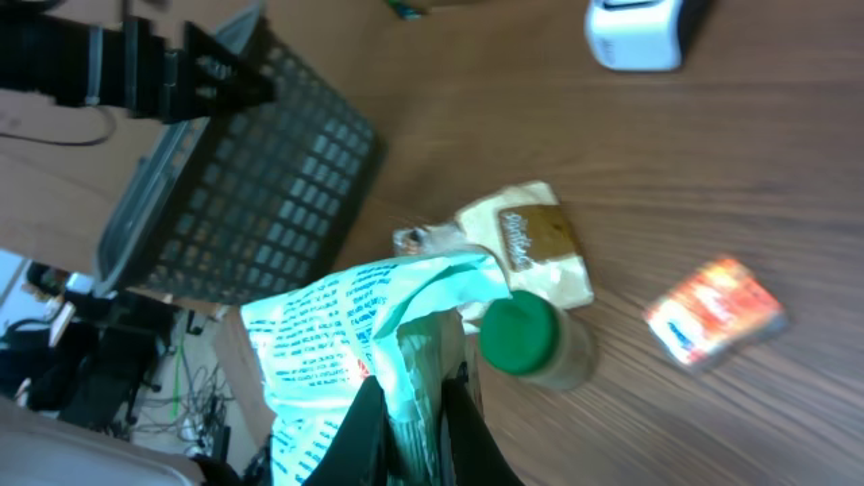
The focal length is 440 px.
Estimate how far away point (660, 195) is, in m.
0.395
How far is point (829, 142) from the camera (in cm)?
32.5
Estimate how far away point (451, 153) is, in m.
0.628
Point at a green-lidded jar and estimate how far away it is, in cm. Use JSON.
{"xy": [535, 343], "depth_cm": 32.5}
